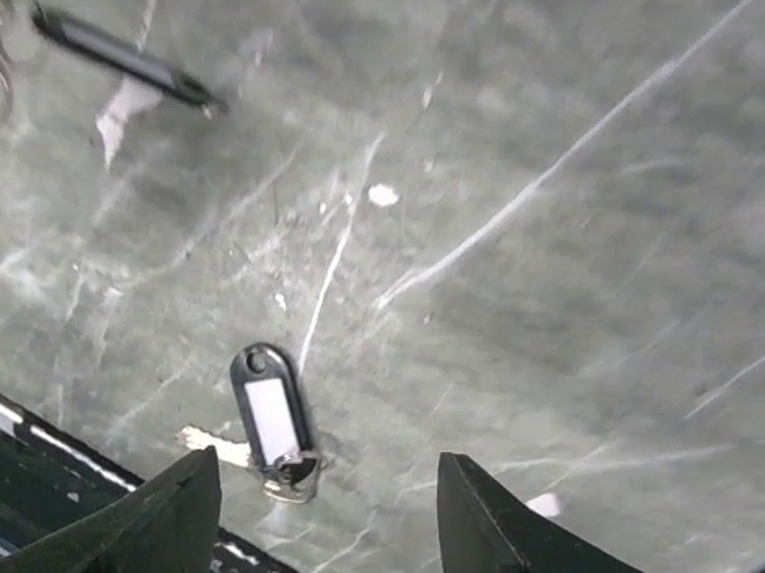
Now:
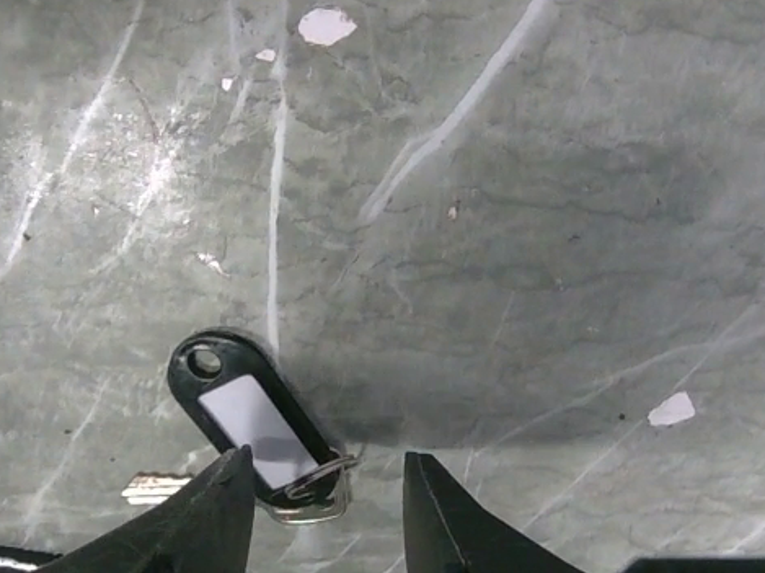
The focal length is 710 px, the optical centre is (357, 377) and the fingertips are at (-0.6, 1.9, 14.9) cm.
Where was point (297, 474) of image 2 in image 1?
[289, 459]
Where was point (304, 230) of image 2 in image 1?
[339, 302]
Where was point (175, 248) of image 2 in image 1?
[264, 288]
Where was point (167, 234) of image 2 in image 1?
[263, 278]
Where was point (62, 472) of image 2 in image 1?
[145, 407]
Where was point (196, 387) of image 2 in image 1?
[246, 377]
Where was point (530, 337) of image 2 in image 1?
[457, 417]
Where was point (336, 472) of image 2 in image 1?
[311, 468]
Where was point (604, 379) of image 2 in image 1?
[499, 464]
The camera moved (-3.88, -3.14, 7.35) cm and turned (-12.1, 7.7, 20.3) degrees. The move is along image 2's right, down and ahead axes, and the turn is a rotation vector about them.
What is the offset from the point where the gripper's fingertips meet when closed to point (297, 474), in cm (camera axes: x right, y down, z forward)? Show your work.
Same point in image 1: (289, 459)
Lens distortion: small
Corrected for the turn = (289, 459) rotated by (12.1, -7.7, -20.3) degrees = (200, 347)
Shift in y = 347 - 474 = -127 px
Pixels from centre = 347 - 377 = -30 px
Depth = (focal length · move down - pixels from centre · move ahead) / shift = (710 · (-3.14) - (-30) · 7.35) / (-127) = (-2229.4 - (-220.5)) / (-127) = -2008.9 / (-127) = 15.8 cm
Right of the camera = (x - centre x) · depth / focal length = (297 - 357) · 15.8 / 710 = -1.3 cm
Down from the camera = (y - centre y) · depth / focal length = (474 - 377) · 15.8 / 710 = 2.2 cm
Offset = (right, down, depth) - fingertips = (-1.3, 2.2, 15.8) - (-0.6, 1.9, 14.9) = (-0.7, 0.3, 0.9) cm
Is that point where the fingertips would close? yes
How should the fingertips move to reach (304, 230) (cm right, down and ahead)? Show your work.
Same point in image 1: (339, 302)
Lens distortion: small
Corrected for the turn = (339, 302) rotated by (12.1, -7.7, -20.3) degrees = (187, 174)
Shift in x = 187 - 304 = -117 px
Pixels from centre = 187 - 357 = -170 px
Depth = (focal length · move right - pixels from centre · move ahead) / shift = (710 · (-3.88) - (-170) · 7.35) / (-117) = (-2754.8 - (-1249.5)) / (-117) = -1505.3 / (-117) = 12.9 cm
Right of the camera = (x - centre x) · depth / focal length = (304 - 357) · 12.9 / 710 = -1.0 cm
Down from the camera = (y - centre y) · depth / focal length = (230 - 377) · 12.9 / 710 = -2.7 cm
Offset = (right, down, depth) - fingertips = (-1.0, -2.7, 12.9) - (-0.6, 1.9, 14.9) = (-0.4, -4.6, -2.0) cm
Is that point where the fingertips would close? no
